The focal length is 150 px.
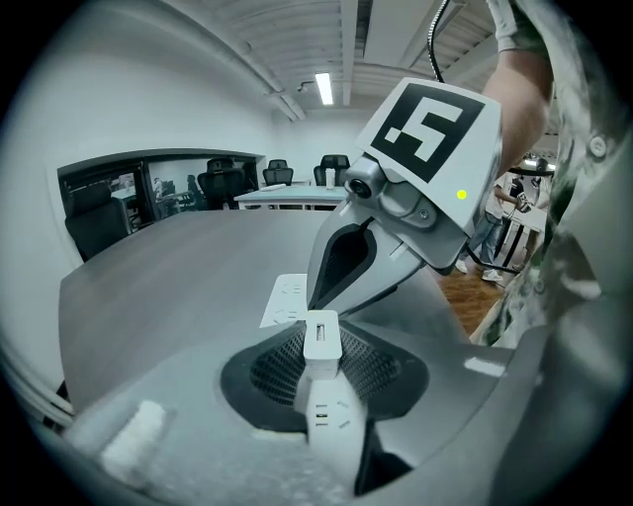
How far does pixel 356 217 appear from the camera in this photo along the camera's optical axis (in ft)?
0.415

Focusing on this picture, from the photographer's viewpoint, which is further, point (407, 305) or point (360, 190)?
point (407, 305)

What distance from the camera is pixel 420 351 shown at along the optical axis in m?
0.121

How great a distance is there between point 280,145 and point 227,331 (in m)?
4.230

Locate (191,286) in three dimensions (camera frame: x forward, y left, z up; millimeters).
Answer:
(201, 209, -60)

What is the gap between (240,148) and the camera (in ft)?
6.726

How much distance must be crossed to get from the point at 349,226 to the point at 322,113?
4.219 m

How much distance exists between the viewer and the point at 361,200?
118mm

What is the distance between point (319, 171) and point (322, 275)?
172.1 centimetres

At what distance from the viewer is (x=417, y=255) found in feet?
0.325

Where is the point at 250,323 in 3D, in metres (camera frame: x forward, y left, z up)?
(0.156, 0.078, -0.086)

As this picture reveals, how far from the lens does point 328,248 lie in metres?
0.138

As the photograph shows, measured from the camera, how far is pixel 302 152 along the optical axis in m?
3.298

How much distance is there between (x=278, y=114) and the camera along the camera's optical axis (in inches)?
113.47

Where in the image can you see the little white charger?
(321,341)

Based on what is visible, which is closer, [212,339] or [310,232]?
[212,339]

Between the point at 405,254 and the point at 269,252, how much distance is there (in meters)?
0.262

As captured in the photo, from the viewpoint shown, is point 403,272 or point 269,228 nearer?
point 403,272
